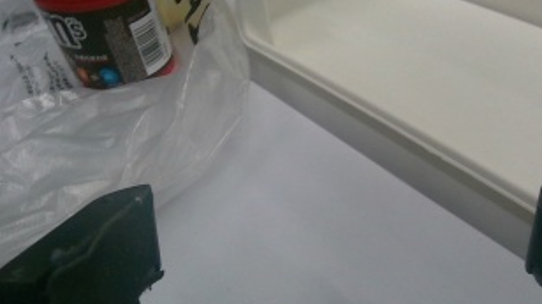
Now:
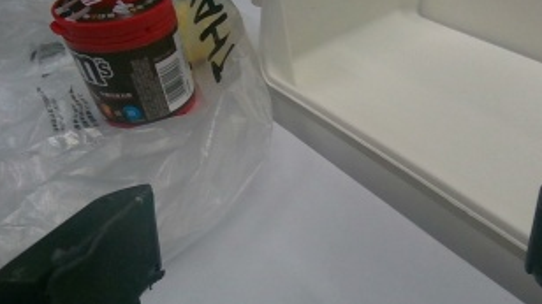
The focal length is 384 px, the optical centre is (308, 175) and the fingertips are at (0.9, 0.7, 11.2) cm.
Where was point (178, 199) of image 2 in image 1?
[155, 150]
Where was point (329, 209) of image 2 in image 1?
[310, 163]
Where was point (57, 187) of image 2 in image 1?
[33, 144]
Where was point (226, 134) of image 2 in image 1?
[202, 88]
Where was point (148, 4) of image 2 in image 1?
out of view
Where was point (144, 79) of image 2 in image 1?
[119, 40]
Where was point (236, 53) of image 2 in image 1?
[211, 11]
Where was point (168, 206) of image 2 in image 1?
[145, 158]
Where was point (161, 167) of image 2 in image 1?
[137, 123]
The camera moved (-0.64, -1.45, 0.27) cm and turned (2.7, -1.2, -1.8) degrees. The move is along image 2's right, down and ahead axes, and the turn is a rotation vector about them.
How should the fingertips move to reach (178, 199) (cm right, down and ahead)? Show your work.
In image 1: (155, 150)
Lens distortion: small
Without the rotation = (155, 150) rotated by (-2.7, 1.2, 1.8) degrees = (165, 164)
Parallax in y = 164 - 199 = -35 px
Pixels from centre = 164 - 175 = -11 px
Depth = (focal length · move down - pixels from centre · move ahead) / parallax = (384 · (-1.45) - (-11) · 0.27) / (-35) = (-556.8 - (-2.97)) / (-35) = -553.83 / (-35) = 15.8 cm
Right of the camera = (x - centre x) · depth / focal length = (178 - 308) · 15.8 / 384 = -5.3 cm
Down from the camera = (y - centre y) · depth / focal length = (199 - 175) · 15.8 / 384 = 1.0 cm
Offset = (right, down, depth) - fingertips = (-5.3, 1.0, 15.8) - (0.9, 0.7, 11.2) = (-6.2, 0.3, 4.6) cm
Between the fingers? no
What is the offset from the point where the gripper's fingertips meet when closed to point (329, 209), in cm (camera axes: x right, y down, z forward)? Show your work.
In image 1: (310, 163)
Lens distortion: small
Without the rotation = (310, 163) rotated by (-2.7, 1.2, 1.8) degrees = (318, 181)
Parallax in y = 181 - 209 = -28 px
Pixels from centre = 181 - 175 = 6 px
Depth = (focal length · move down - pixels from centre · move ahead) / parallax = (384 · (-1.45) - 6 · 0.27) / (-28) = (-556.8 - 1.62) / (-28) = -558.42 / (-28) = 19.9 cm
Right of the camera = (x - centre x) · depth / focal length = (329 - 308) · 19.9 / 384 = 1.1 cm
Down from the camera = (y - centre y) · depth / focal length = (209 - 175) · 19.9 / 384 = 1.8 cm
Offset = (right, down, depth) - fingertips = (1.1, 1.8, 19.9) - (0.9, 0.7, 11.2) = (0.2, 1.1, 8.7) cm
Between the fingers? no
